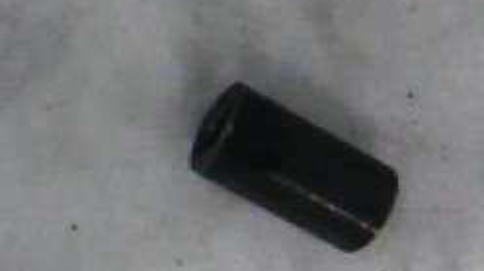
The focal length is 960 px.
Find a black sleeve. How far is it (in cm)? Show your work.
Position in the image: (291, 168)
Edges: (204, 120), (387, 217)
Apparent span = sqrt((387 - 204)^2 + (217 - 120)^2) = 207 px
Physical span ≈ 3.5 cm
Depth = focal length * physical span / apparent span = 960 * 3.5 / 207 = 16.2 cm
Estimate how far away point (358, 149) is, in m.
0.168
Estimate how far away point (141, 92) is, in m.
0.169
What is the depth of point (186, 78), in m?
0.169
